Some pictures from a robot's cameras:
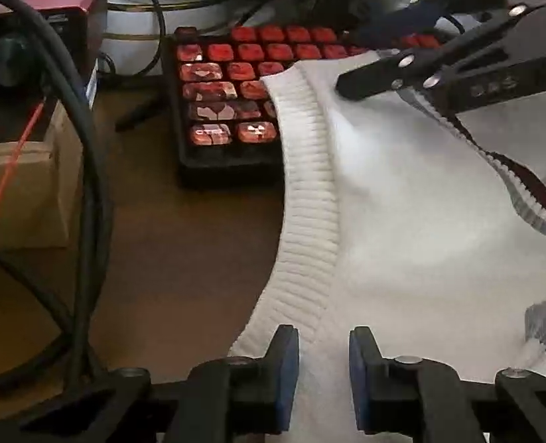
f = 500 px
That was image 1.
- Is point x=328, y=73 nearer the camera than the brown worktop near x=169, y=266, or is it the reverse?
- The brown worktop near x=169, y=266 is in front.
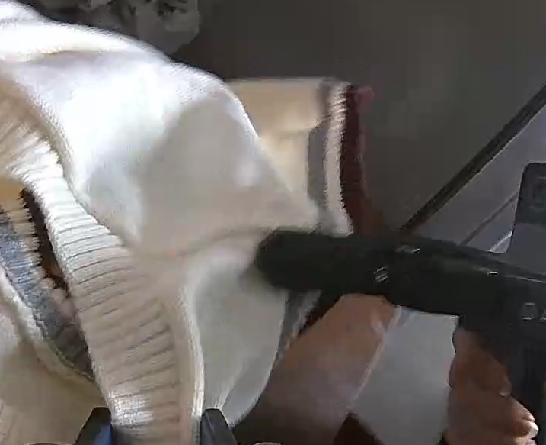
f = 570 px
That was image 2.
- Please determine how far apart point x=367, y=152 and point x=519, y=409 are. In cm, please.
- I get 30.4 cm.
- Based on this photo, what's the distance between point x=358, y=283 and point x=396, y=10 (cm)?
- Around 31.1 cm.
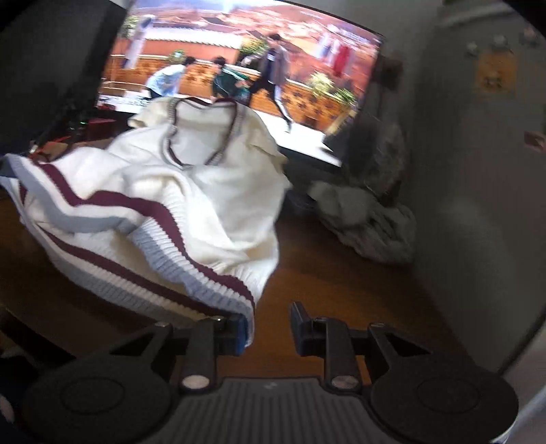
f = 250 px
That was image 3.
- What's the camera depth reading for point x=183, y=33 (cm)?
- I'd estimate 36.3 cm.
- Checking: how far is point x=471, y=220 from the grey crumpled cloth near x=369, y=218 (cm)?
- Roughly 15.4 cm.
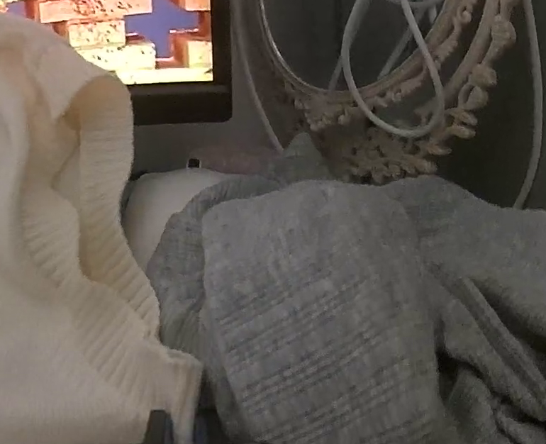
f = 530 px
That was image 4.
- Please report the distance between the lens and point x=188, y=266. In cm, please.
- That's 15.0 cm.
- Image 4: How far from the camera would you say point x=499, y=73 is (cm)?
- It's roughly 20.2 cm from the lens.
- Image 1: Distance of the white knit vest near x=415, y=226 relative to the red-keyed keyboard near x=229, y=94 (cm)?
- ~12.3 cm
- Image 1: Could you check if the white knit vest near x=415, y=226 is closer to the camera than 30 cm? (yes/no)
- Yes.
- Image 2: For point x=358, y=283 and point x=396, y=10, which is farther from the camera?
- It would be point x=396, y=10.
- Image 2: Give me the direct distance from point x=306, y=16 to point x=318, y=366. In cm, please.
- It comes to 29.0 cm.
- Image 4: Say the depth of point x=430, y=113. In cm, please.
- Depth: 21.7 cm.
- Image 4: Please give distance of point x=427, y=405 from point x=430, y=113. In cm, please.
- Close to 14.3 cm.
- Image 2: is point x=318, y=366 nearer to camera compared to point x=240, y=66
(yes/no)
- Yes.
